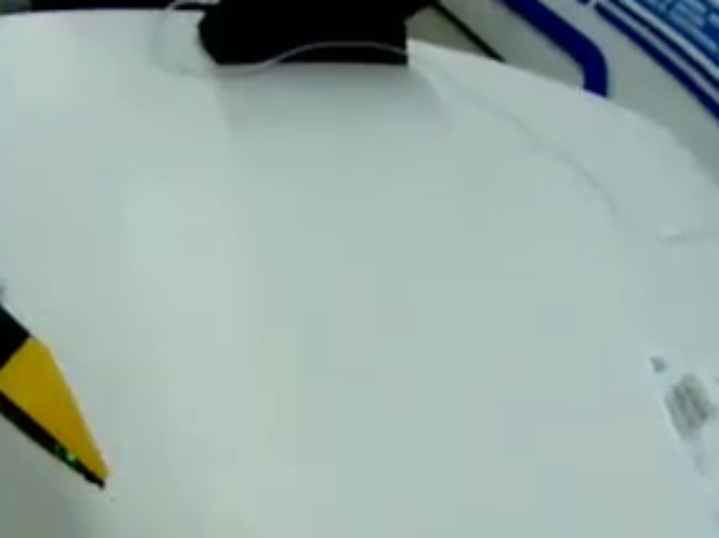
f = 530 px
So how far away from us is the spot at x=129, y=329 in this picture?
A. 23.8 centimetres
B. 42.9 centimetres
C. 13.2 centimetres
A.
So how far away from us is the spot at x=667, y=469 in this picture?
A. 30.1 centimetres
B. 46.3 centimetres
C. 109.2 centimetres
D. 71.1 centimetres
A.
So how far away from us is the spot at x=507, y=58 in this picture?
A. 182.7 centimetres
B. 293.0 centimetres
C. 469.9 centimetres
B.
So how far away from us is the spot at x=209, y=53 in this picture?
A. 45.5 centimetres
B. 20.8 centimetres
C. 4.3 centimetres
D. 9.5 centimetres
A.
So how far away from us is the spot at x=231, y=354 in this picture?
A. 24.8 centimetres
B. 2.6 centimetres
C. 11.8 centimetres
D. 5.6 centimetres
A.
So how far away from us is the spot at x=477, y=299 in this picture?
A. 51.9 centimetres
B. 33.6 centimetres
B.
